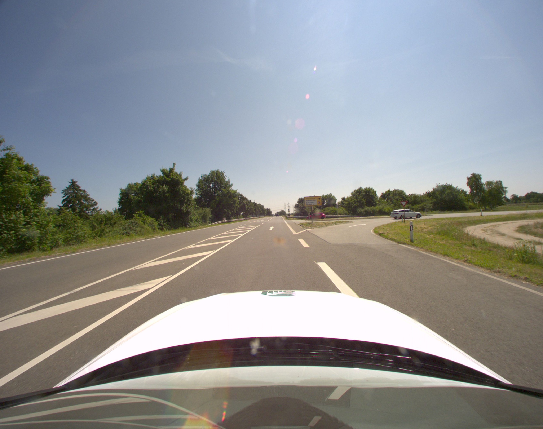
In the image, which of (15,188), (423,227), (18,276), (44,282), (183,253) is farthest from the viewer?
(423,227)

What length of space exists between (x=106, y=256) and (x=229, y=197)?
38.1 metres

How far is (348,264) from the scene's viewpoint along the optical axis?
6000 millimetres

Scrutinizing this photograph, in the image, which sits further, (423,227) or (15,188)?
(423,227)

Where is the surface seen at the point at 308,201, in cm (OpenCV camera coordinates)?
(433, -148, 2654)

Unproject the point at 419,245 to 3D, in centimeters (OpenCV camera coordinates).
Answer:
(632, 138, 890)

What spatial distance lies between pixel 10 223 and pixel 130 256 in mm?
7489

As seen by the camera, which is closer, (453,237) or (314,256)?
(314,256)

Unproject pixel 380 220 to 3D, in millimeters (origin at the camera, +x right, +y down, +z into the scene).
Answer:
(15797, 1027, 30388)

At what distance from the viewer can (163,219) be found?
25057 millimetres

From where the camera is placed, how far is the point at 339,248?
8.70 meters

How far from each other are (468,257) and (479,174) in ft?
220

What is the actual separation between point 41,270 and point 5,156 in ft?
34.8

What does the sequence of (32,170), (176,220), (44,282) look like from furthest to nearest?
(176,220), (32,170), (44,282)

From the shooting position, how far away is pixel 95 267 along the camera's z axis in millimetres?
6250

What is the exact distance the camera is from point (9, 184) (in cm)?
1086

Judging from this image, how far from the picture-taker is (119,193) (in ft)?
141

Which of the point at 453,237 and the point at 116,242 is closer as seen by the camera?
the point at 453,237

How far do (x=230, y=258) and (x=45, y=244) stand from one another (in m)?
11.6

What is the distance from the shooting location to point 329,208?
65.3 metres

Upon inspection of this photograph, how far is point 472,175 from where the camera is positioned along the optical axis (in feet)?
175

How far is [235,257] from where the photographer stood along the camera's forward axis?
740 cm

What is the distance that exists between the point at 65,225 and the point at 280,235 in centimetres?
1477
